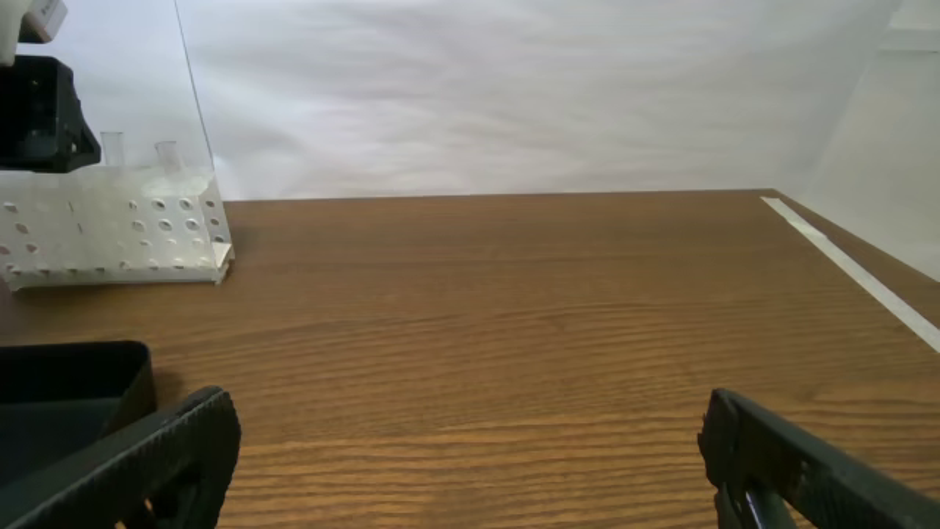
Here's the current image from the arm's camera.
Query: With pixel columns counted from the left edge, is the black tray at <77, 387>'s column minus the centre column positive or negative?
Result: negative
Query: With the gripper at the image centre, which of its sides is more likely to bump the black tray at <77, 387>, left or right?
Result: left
